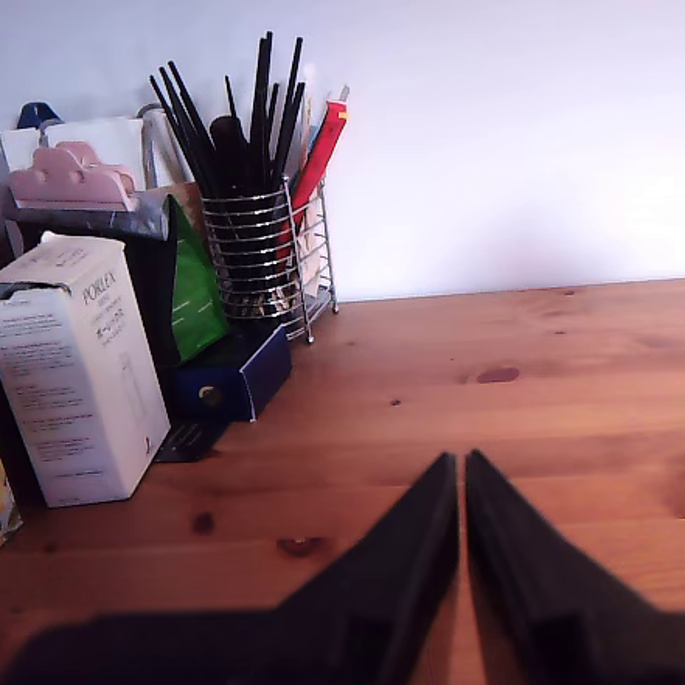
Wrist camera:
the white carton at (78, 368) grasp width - 10 cm
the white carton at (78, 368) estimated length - 18 cm
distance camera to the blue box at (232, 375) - 56 cm
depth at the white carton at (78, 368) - 44 cm
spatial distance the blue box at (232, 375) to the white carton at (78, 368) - 13 cm
